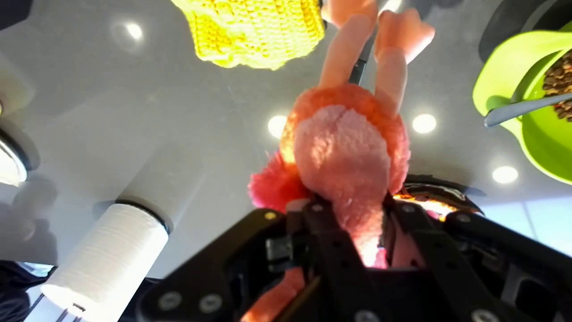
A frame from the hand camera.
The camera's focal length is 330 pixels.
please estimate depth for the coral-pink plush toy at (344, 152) 0.146 metres.
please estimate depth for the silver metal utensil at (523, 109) 0.284 metres.
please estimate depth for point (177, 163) 0.608 metres.
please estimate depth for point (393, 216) 0.127 metres.
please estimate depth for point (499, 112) 0.284 metres.
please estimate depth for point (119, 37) 0.455 metres.
